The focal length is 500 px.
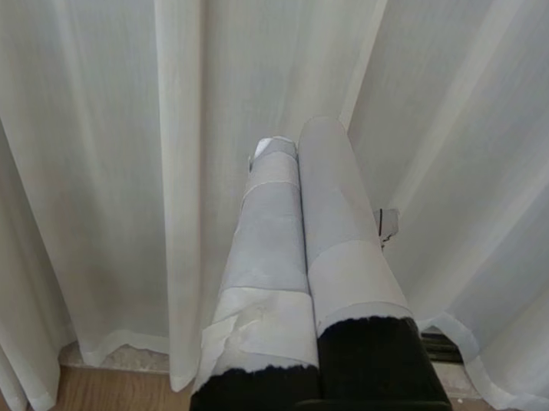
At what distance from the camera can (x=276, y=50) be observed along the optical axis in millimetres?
495

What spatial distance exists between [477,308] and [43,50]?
89.9cm

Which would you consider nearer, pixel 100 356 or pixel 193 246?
pixel 193 246

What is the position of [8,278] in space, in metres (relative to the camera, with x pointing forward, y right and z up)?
(0.755, -0.411, -0.113)

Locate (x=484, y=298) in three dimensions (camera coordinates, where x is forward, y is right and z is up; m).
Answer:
(0.984, 0.405, -0.180)

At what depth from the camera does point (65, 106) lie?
0.557 meters

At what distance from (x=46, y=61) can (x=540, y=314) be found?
877 mm

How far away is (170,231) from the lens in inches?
24.78

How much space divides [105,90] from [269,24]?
19.3 centimetres

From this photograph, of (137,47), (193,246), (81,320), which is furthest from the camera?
(81,320)

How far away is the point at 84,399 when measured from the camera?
1021mm

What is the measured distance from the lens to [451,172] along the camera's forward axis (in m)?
0.735

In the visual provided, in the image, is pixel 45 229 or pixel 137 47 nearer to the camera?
pixel 137 47

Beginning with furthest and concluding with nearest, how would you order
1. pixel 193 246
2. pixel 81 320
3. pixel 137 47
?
pixel 81 320
pixel 193 246
pixel 137 47

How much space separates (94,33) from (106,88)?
67 mm

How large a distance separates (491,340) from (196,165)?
2.533 feet

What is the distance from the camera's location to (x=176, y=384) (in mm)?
1020

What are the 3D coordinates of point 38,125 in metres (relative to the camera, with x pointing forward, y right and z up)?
(0.579, -0.283, 0.096)

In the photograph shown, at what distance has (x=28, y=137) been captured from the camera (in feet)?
1.941

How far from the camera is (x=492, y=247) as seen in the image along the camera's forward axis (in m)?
0.869

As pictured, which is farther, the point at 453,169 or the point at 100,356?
the point at 100,356

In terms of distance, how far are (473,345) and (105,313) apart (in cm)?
75.8

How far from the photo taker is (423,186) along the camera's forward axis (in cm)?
75.7
